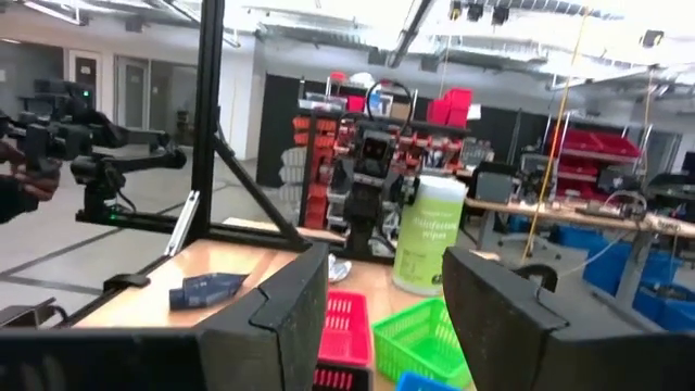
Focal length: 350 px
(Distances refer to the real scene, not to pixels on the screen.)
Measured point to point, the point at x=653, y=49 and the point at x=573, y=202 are 2.84 metres apart.
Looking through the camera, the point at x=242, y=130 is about 4.78 metres away.
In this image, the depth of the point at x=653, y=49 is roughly 4.11 metres.
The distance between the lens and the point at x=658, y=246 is 2.85 metres.
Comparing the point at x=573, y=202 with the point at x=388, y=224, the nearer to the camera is the point at x=388, y=224.
